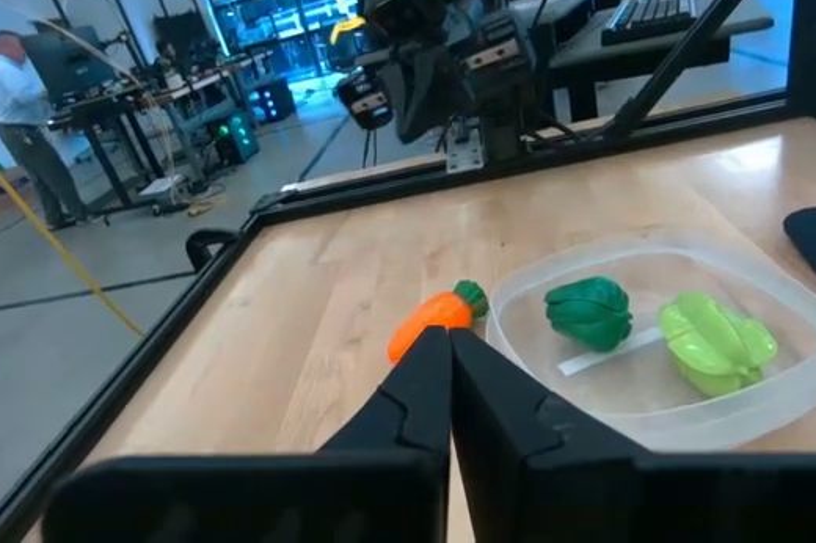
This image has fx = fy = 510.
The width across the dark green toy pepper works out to five centimetres.
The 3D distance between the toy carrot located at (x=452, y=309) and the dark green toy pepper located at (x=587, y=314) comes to ten centimetres.
